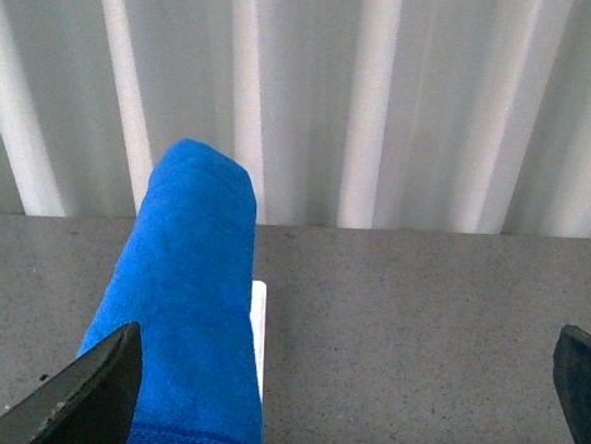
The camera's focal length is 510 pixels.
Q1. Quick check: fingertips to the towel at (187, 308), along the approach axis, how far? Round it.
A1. approximately 16cm

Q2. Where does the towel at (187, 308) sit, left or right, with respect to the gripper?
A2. left

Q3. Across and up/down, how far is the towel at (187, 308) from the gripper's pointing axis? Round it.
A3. left 7cm, down 12cm

